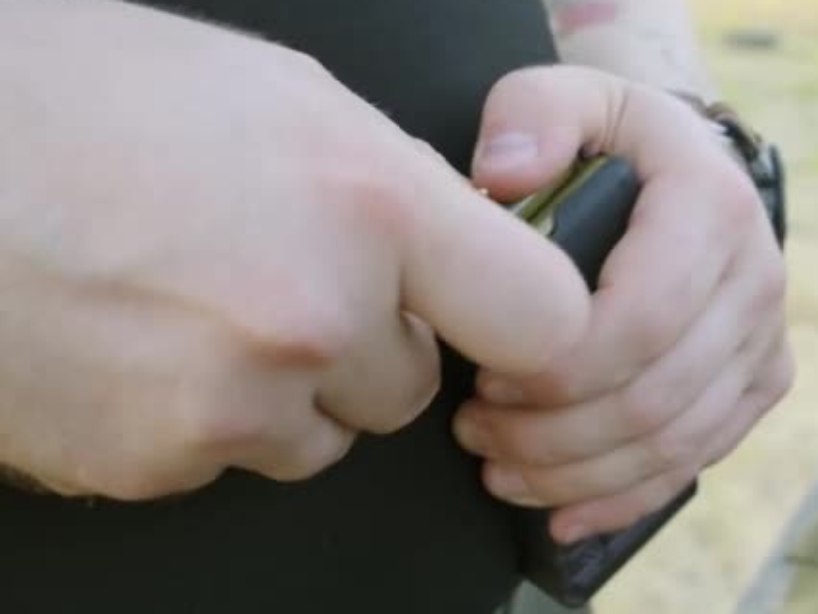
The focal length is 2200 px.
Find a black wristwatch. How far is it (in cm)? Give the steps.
Pixel: (749, 156)
Opposite edges: (688, 93), (786, 236)
Span in pixels = √((786 − 688)² + (236 − 93)²) = 173 px
Physical span ≈ 4.8 cm
Distance from the camera = focal length × physical span ÷ span in pixels = 2200 × 4.8 ÷ 173 = 61.0 cm
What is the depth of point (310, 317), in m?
0.418
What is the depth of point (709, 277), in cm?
52.0
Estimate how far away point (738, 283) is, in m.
0.538
